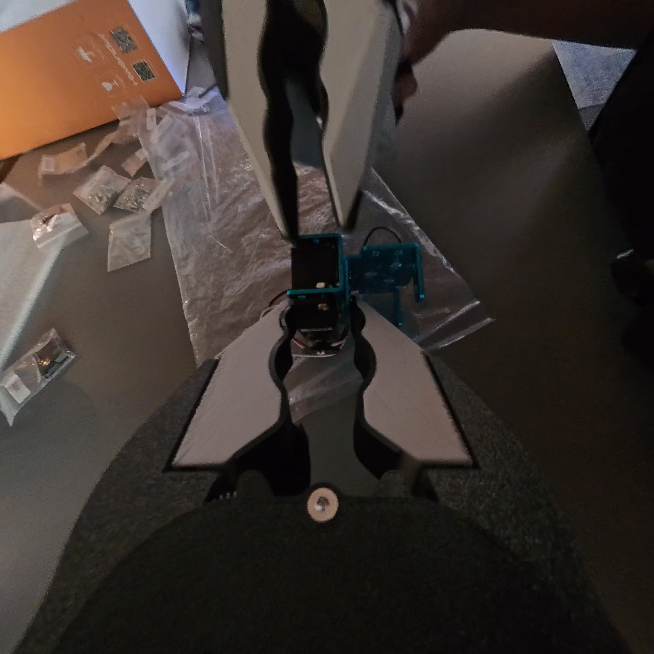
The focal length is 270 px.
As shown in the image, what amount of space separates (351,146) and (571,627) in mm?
122

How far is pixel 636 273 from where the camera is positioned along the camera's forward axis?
152 mm

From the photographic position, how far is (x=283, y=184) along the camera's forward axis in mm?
111

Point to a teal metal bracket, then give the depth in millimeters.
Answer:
(340, 262), 122 millimeters

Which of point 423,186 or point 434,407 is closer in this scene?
point 434,407

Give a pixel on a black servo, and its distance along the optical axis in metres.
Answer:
[313, 269], 0.123 metres

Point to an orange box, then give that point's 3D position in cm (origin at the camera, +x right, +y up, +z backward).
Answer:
(71, 71), at (-25.7, 25.7, -27.6)

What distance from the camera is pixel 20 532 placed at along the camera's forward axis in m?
0.164

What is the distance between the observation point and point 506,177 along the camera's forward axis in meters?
0.192

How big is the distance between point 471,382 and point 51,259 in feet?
1.166

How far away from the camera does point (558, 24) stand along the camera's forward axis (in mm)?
189

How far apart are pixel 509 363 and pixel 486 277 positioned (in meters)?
0.054

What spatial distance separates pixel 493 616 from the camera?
3.9cm

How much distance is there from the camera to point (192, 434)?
68 millimetres

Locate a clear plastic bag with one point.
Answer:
(230, 230)

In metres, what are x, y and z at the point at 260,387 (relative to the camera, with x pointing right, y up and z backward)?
(-0.020, -0.018, -0.082)

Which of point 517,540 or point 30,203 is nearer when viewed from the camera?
point 517,540

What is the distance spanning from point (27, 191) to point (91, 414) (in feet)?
0.968

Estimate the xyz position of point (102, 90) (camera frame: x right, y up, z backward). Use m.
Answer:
(-0.241, 0.254, -0.294)

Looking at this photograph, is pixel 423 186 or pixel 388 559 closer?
pixel 388 559

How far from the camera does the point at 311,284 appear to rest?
0.397 ft
